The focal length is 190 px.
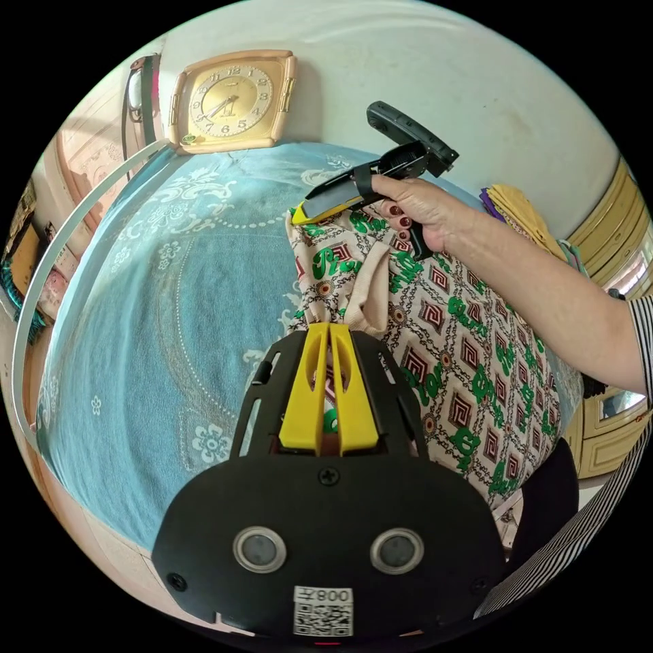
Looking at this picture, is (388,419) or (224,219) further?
(224,219)

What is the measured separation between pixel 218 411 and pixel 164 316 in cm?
13.8

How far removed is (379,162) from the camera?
16.0 cm

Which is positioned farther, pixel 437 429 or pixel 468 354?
pixel 468 354

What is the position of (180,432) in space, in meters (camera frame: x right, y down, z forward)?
(-0.149, 0.102, 0.142)

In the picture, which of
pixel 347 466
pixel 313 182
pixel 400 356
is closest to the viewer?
pixel 347 466

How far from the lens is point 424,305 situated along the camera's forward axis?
10.21 inches

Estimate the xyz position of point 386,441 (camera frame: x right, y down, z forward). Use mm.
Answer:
(21, 39, 60)

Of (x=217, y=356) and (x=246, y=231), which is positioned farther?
(x=246, y=231)

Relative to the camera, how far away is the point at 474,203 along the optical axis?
0.532 m

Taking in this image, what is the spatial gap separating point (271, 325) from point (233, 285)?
0.252 feet

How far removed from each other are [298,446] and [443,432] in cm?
21.8

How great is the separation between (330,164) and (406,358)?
527mm

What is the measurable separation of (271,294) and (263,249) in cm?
8.0

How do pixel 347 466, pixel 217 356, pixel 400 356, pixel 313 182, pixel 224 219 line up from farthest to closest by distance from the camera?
pixel 313 182, pixel 224 219, pixel 400 356, pixel 217 356, pixel 347 466

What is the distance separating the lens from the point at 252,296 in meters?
0.218

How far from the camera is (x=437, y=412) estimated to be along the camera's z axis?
0.199 metres

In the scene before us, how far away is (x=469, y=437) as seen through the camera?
0.191 metres

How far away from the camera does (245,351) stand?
0.191 m

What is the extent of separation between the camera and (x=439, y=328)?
0.821 feet

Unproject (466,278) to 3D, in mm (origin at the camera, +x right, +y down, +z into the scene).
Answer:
(278, -107, 315)

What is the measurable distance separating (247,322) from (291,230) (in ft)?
0.508

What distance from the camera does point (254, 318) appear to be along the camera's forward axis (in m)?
0.208
